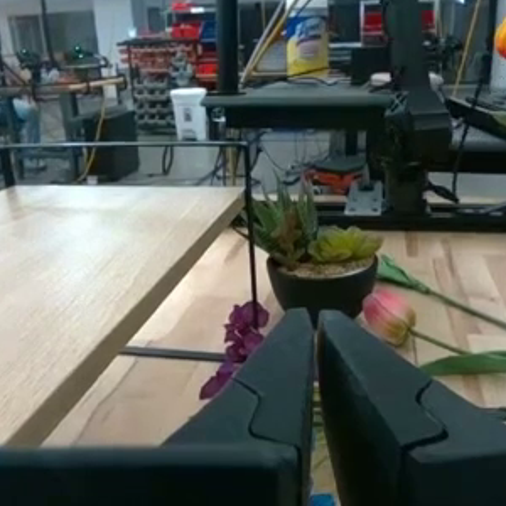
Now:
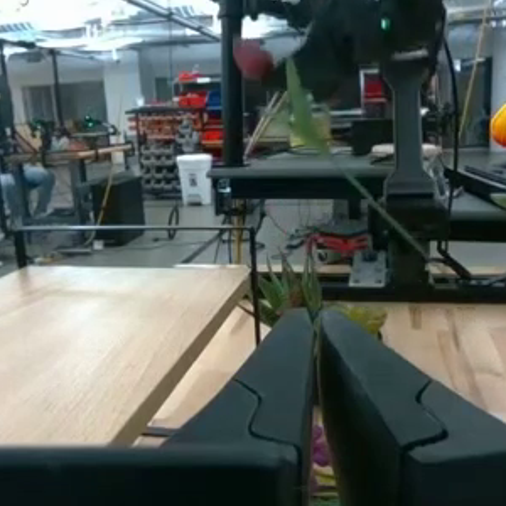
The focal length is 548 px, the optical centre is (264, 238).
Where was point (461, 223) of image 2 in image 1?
[460, 154]
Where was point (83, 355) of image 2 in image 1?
[72, 265]
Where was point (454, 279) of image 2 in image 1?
[451, 208]
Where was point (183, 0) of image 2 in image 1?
out of view
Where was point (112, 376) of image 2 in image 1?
[101, 285]
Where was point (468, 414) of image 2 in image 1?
on the gripper
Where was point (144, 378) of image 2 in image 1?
[134, 286]
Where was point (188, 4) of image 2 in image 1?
out of view
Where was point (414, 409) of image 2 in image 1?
on the gripper
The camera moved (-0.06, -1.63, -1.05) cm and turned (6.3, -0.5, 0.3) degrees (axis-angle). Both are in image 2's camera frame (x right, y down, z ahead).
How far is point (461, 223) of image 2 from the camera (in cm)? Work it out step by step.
In image 1: (460, 154)
Lens distortion: small
Corrected for the turn = (460, 154) rotated by (-6.3, 0.5, -0.3) degrees = (463, 214)
Parallax in y = 214 - 223 = -9 px, too small to triangulate
Estimated depth ≈ 101.8 cm
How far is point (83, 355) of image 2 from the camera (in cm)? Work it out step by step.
In image 1: (72, 265)
Lens distortion: small
Corrected for the turn = (72, 265) rotated by (-6.3, 0.5, -0.3) degrees = (75, 327)
Parallax in y = 327 - 355 = -28 px
Pixels from centre = 327 - 238 = 89 px
Depth = (focal length × move down - pixels from centre × move ahead) / parallax = (548 × (-1.63) - 89 × (-1.05)) / (-28) = (-893.24 - (-93.45)) / (-28) = -799.79 / (-28) = 28.6 cm
